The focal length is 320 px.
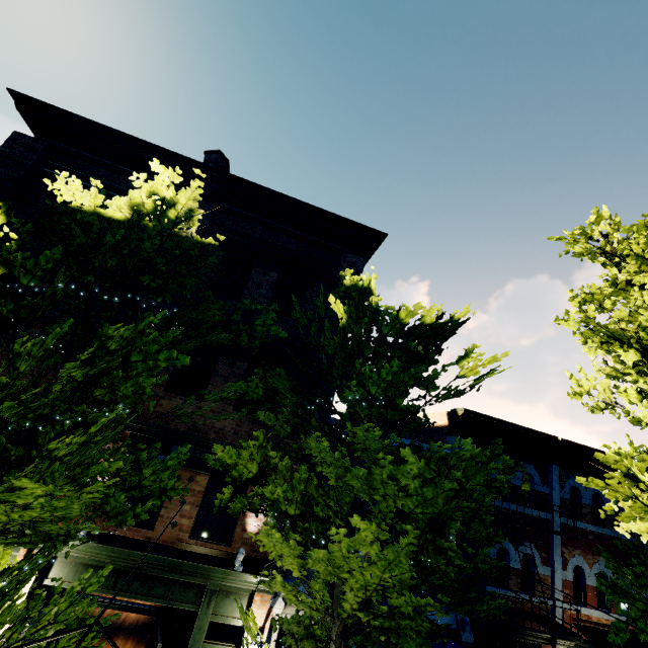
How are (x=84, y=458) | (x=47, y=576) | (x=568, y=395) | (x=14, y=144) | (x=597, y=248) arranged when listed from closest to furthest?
(x=84, y=458), (x=47, y=576), (x=14, y=144), (x=597, y=248), (x=568, y=395)

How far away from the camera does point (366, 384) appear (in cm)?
536

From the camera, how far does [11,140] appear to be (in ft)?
30.2

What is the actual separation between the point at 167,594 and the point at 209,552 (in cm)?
115

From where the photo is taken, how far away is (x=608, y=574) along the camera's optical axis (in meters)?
11.2

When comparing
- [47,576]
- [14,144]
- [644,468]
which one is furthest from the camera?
[14,144]

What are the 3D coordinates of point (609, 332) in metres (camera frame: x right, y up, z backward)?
(8.24, -0.25, -9.37)

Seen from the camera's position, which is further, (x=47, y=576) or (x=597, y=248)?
(x=597, y=248)

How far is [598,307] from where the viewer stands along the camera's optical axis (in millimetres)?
10125

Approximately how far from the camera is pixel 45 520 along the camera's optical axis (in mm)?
3693

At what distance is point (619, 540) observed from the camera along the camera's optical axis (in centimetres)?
1179

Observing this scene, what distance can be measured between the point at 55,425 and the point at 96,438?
9.63 feet

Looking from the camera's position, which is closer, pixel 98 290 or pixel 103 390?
pixel 103 390

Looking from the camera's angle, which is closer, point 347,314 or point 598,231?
point 347,314

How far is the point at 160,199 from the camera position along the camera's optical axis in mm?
5383

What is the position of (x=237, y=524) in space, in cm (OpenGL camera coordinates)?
(-211, -491, -791)

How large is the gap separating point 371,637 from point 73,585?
16.4ft

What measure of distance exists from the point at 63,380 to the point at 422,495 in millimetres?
4569

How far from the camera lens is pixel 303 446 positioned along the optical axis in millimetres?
6195

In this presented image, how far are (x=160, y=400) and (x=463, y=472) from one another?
7.31 meters

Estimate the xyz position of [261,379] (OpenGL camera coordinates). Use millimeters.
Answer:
(-1340, -1188, -6973)

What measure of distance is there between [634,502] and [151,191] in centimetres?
1285

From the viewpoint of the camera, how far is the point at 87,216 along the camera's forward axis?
5273 millimetres
